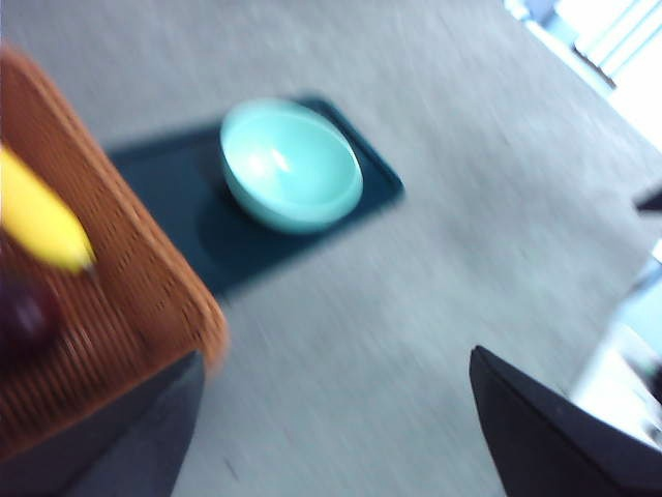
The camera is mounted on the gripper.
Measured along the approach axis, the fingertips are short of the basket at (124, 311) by 0.179 meters.
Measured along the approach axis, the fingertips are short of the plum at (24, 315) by 0.112 meters.
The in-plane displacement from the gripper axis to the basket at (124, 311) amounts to 0.146 meters left and 0.080 meters down.
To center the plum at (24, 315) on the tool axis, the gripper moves 0.164 meters left and 0.047 meters down.
